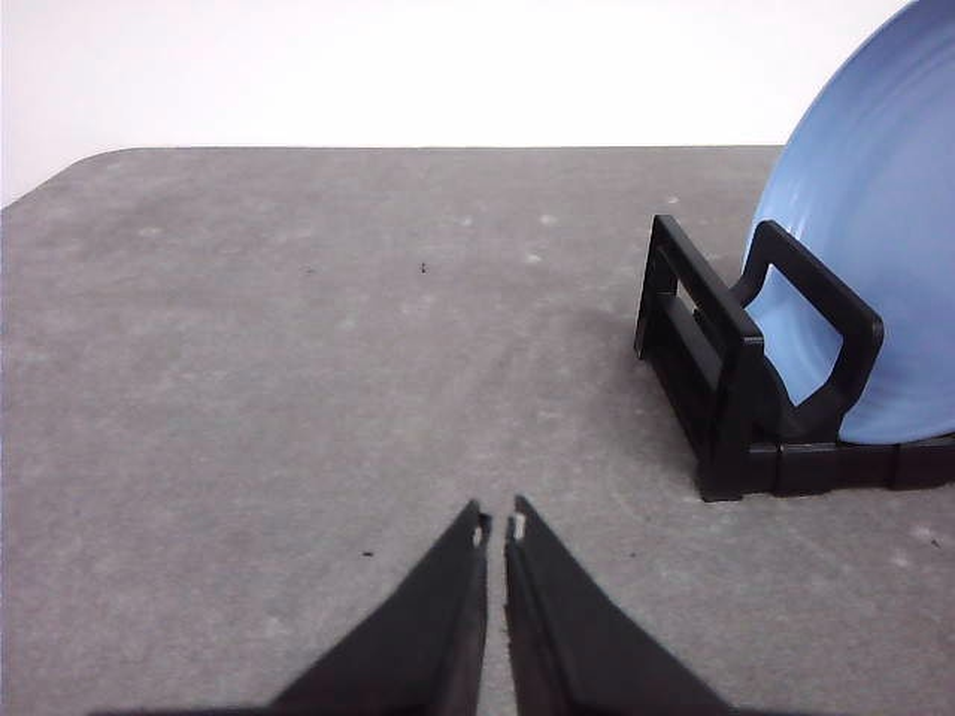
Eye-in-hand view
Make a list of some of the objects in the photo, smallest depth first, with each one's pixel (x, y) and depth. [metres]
1. black dish rack: [740, 424]; 0.265 m
2. blue plate: [864, 179]; 0.334 m

